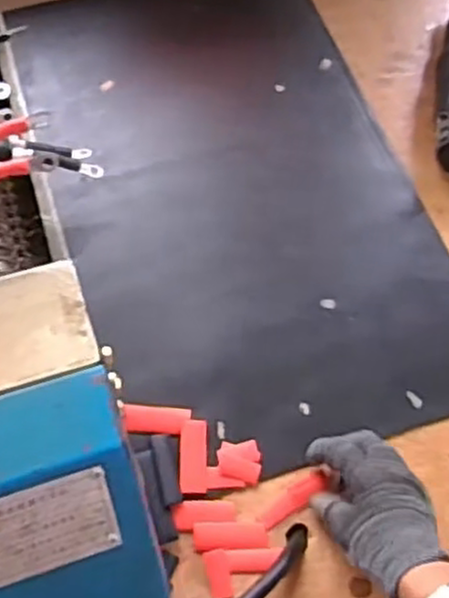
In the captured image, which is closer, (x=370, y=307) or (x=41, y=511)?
(x=41, y=511)

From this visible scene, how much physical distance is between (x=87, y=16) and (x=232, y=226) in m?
0.304

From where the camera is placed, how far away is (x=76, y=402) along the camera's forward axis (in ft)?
1.354

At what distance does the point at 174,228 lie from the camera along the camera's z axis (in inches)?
28.25

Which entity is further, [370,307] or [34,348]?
[370,307]

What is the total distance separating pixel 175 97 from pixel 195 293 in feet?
0.762

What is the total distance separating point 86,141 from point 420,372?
0.403m

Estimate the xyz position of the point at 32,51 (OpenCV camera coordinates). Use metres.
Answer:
(-0.212, -0.274, 0.768)

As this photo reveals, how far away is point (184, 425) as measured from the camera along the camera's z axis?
25.03 inches

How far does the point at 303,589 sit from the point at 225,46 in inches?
22.01

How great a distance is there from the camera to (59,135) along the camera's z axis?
734 millimetres

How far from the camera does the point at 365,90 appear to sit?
798mm

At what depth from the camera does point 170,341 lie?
675 millimetres

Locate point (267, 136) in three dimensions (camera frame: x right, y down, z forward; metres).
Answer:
(0.046, -0.176, 0.766)

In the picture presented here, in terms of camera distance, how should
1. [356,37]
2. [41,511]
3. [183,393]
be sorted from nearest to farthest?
[41,511] → [183,393] → [356,37]

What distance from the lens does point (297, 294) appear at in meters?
0.700

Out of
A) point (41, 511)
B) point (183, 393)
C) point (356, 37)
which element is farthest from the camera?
point (356, 37)

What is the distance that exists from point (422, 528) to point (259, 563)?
0.443ft

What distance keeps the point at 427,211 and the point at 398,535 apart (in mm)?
351

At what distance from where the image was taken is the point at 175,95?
77.6 centimetres

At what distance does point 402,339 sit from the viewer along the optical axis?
69.4cm

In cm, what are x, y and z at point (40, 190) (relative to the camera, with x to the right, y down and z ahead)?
(-14.5, -8.5, 55.7)
